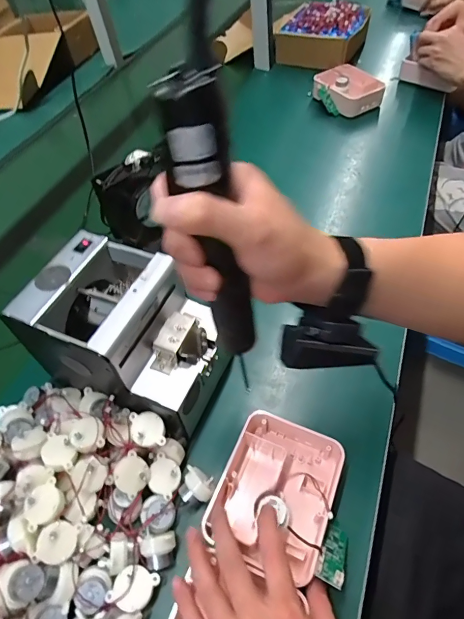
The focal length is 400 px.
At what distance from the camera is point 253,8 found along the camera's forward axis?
35.48 inches

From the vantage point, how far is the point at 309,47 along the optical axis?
0.91m

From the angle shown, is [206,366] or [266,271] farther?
[206,366]

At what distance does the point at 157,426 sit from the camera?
1.272 ft

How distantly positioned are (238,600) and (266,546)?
0.04 m

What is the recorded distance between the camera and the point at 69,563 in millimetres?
343

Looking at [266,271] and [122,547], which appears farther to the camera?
[122,547]

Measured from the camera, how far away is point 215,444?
1.821 feet

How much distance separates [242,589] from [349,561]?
0.13 m

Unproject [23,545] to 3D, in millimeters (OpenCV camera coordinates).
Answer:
(-175, 198, 333)

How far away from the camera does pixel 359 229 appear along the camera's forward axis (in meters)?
0.64

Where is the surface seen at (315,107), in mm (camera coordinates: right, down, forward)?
(174, -423, 833)

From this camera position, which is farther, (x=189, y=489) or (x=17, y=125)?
(x=17, y=125)

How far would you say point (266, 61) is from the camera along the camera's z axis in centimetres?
95.3

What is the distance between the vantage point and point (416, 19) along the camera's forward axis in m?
1.07

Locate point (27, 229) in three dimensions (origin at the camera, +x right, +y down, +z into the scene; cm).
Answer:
(-39.7, -15.5, 76.9)

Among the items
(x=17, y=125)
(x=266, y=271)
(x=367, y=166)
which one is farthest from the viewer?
(x=17, y=125)

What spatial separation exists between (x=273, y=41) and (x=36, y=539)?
104.8cm

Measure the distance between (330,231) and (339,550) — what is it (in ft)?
1.44

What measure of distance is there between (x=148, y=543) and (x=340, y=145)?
712 mm

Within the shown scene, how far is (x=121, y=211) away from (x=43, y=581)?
0.41 m

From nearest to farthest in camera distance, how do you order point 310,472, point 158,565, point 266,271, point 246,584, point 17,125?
point 266,271, point 246,584, point 158,565, point 310,472, point 17,125

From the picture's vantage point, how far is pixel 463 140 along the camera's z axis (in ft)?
3.35
